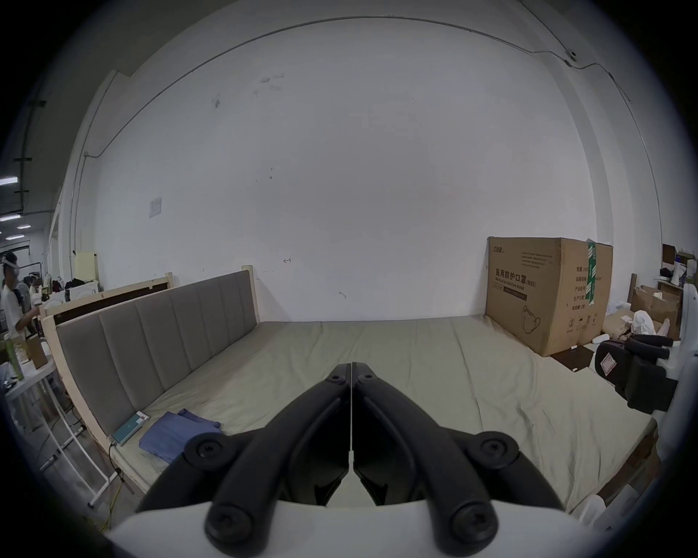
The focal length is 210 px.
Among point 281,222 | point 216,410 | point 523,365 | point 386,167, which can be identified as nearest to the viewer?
point 216,410

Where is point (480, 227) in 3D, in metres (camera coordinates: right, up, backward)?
(0.812, 0.322, -1.088)

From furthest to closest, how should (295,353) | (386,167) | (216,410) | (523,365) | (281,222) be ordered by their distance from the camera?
(281,222)
(386,167)
(295,353)
(523,365)
(216,410)

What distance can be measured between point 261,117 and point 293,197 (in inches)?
27.97

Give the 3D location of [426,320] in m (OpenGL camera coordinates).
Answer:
(0.460, -0.240, -1.162)

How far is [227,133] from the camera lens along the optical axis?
1116 millimetres

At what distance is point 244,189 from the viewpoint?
3.895 ft

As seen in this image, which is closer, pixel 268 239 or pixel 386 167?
pixel 386 167

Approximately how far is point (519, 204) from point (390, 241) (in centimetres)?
95.4

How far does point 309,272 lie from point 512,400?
1.173m

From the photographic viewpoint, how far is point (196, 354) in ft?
2.308

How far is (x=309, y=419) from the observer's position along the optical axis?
0.063 m

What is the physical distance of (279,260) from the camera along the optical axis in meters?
1.248

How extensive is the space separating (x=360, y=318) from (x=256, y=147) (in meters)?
1.346

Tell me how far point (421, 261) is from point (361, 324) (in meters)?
0.510

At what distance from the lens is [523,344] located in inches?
27.96

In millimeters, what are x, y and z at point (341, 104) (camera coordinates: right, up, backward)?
(-53, 1142, -1026)

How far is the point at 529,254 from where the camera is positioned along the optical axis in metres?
0.717

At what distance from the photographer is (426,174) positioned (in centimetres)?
106.7

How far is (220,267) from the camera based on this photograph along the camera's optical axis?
4.265ft

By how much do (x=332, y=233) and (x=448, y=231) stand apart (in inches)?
27.27

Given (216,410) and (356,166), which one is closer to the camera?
(216,410)

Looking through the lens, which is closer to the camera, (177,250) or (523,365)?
(523,365)
